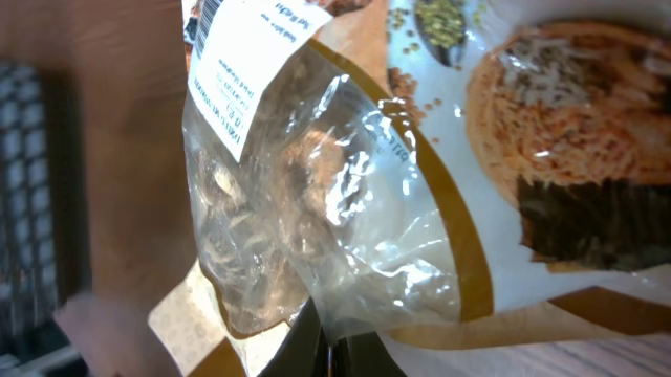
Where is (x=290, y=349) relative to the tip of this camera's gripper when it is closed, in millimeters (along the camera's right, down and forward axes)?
(-7, -5, -32)

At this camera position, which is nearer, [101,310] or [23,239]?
[23,239]

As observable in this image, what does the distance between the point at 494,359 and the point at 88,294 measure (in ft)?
1.951

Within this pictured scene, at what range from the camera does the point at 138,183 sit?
37.6cm

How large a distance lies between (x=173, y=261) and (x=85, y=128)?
0.250 m

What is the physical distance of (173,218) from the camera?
339mm

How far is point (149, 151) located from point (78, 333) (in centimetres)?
45.8

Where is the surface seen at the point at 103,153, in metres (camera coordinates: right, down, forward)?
(-0.289, -0.042, 0.426)

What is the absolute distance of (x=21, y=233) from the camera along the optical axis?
1.373 ft

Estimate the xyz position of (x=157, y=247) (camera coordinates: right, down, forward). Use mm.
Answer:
(-190, 66, 369)

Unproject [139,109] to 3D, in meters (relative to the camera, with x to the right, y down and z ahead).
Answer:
(-0.202, -0.081, 0.355)

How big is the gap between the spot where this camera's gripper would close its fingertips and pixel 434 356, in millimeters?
122

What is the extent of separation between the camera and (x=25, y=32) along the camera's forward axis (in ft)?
1.828

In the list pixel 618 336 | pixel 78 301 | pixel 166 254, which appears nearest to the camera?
pixel 618 336

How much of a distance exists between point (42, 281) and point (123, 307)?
0.383 ft

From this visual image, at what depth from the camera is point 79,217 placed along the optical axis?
1.560 ft

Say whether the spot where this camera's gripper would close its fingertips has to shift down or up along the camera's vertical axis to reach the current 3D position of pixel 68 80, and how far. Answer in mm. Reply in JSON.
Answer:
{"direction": "up", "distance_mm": 178}

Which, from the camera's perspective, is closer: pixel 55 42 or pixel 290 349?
pixel 290 349

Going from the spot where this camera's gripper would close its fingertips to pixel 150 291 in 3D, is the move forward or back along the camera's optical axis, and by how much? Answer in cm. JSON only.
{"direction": "forward", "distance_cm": 29.8}

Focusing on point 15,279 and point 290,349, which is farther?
point 15,279

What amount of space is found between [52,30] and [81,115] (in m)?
0.145

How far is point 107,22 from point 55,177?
0.211 meters

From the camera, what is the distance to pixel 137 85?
35.0 cm

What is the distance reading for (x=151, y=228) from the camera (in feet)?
1.220

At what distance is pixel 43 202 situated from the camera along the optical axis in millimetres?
431

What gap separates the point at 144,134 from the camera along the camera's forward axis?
1.166ft

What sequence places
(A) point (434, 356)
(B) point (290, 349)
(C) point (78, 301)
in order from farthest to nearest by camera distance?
(C) point (78, 301) > (A) point (434, 356) > (B) point (290, 349)
